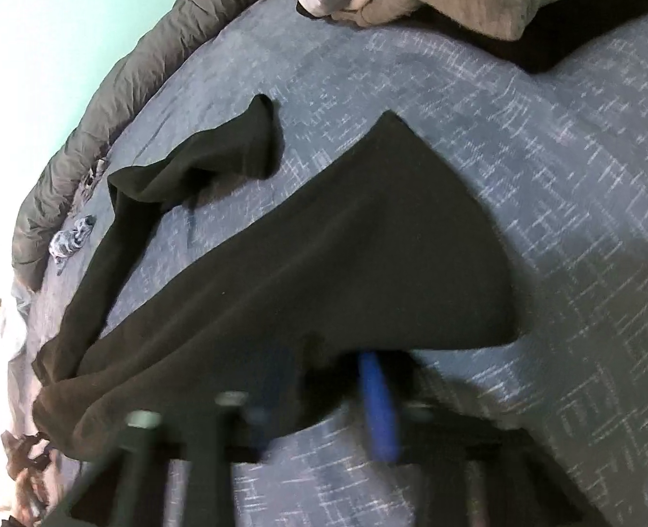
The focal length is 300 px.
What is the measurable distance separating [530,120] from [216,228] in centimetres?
22.5

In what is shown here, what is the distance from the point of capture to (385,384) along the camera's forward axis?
0.09 meters

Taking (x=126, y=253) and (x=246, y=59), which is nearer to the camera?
(x=126, y=253)

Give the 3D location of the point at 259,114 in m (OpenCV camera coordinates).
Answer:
(-0.057, -0.130, 0.231)

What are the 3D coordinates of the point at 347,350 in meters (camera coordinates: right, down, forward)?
(0.009, 0.034, 0.113)

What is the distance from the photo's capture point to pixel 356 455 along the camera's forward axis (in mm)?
106

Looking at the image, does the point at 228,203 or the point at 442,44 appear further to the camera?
the point at 228,203

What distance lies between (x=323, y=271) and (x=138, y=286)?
25.4 centimetres

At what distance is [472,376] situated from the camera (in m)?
0.09

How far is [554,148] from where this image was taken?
0.10 m

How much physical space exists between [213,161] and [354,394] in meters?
0.19

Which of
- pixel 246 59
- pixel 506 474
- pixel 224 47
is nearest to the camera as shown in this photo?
pixel 506 474

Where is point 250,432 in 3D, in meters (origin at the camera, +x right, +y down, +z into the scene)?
(-0.020, 0.045, 0.068)

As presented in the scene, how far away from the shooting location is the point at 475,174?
0.12 metres

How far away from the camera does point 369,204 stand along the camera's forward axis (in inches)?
5.52

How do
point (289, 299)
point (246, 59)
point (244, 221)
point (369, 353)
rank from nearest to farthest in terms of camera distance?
point (369, 353), point (289, 299), point (244, 221), point (246, 59)

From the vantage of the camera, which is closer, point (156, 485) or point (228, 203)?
point (156, 485)

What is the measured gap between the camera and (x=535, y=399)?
0.07 meters

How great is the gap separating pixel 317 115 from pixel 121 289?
0.31 m

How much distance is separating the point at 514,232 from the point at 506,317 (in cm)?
3.5

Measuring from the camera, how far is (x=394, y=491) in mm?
91

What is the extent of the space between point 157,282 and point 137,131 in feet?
1.85

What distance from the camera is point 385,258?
0.413 feet
